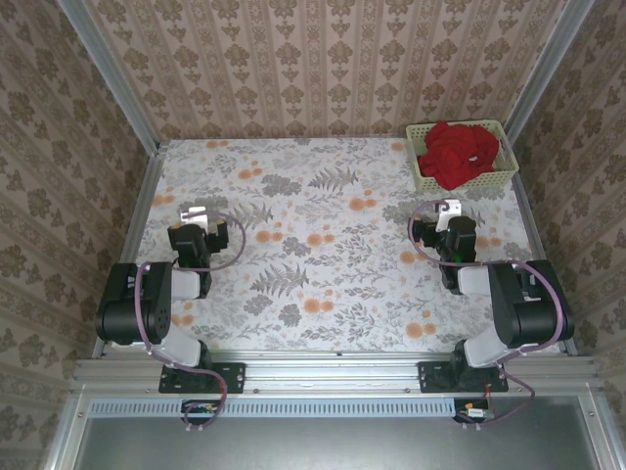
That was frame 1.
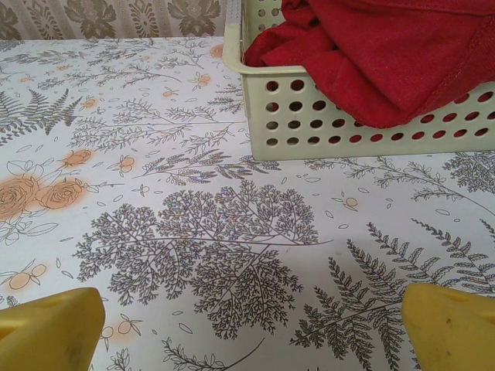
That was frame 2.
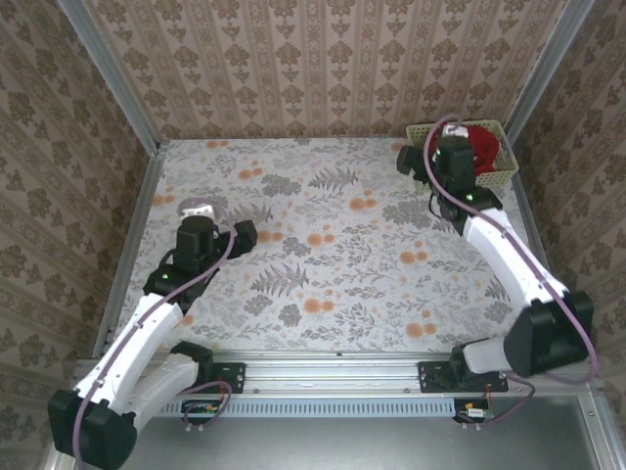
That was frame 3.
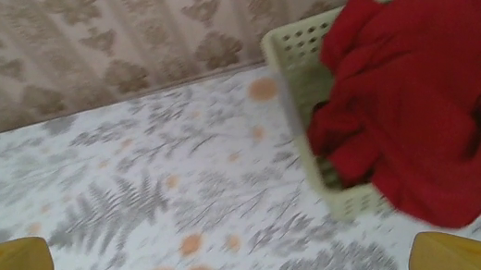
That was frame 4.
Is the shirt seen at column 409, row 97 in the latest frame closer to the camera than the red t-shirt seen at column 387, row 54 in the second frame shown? no
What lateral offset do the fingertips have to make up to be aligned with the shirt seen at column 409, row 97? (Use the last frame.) right by 0.129 meters
